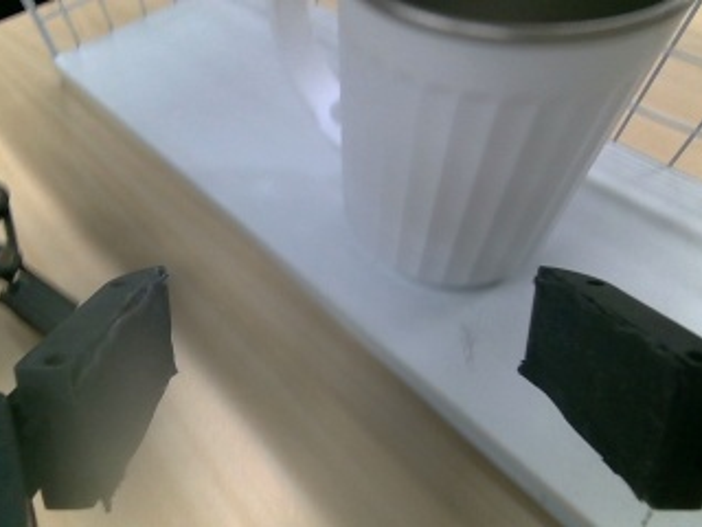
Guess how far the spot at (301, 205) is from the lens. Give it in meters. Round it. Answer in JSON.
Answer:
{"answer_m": 0.22}
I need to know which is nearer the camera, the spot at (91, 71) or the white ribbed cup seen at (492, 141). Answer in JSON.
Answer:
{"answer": "white ribbed cup seen at (492, 141)"}
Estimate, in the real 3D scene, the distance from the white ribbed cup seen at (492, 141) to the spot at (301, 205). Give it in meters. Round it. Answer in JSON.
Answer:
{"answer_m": 0.11}
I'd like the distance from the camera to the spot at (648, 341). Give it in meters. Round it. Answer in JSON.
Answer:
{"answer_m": 0.07}
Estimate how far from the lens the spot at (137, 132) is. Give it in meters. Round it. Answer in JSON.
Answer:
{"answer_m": 0.25}
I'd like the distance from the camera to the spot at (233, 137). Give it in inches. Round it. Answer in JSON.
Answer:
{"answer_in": 10}
